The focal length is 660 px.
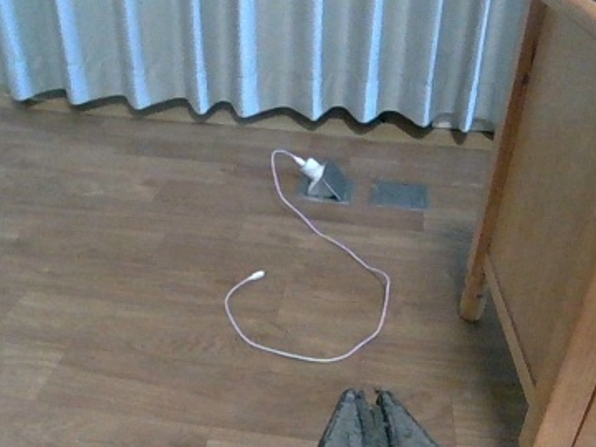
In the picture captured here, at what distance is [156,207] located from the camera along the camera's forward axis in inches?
52.06

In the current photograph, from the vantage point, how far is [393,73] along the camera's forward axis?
1.699m

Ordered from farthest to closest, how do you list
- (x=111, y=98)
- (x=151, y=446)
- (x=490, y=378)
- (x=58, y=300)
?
1. (x=111, y=98)
2. (x=58, y=300)
3. (x=490, y=378)
4. (x=151, y=446)

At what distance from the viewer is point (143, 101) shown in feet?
5.721

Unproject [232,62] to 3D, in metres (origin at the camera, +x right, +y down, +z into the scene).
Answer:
(-0.163, -0.398, 1.686)

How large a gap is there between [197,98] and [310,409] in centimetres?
107.7

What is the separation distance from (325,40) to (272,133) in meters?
0.257

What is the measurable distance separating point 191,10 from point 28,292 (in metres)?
0.849

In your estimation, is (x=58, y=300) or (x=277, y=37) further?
(x=277, y=37)

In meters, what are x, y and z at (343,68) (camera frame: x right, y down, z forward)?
(0.113, -0.385, 1.700)

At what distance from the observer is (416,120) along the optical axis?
1.731 metres

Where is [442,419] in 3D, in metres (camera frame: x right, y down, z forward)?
(0.188, 0.254, 0.838)

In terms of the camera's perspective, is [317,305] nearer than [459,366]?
No

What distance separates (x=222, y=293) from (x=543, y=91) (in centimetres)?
57.7

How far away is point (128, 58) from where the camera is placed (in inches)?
66.51

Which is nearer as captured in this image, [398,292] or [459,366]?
[459,366]

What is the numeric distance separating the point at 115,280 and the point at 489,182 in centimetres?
61.1

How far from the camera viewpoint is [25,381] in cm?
87.4

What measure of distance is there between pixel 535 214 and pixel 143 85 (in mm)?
1242

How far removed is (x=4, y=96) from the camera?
72.72 inches

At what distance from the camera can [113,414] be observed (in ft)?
2.716

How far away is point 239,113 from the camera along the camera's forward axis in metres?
1.744

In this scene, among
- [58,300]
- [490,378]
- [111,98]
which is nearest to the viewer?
[490,378]
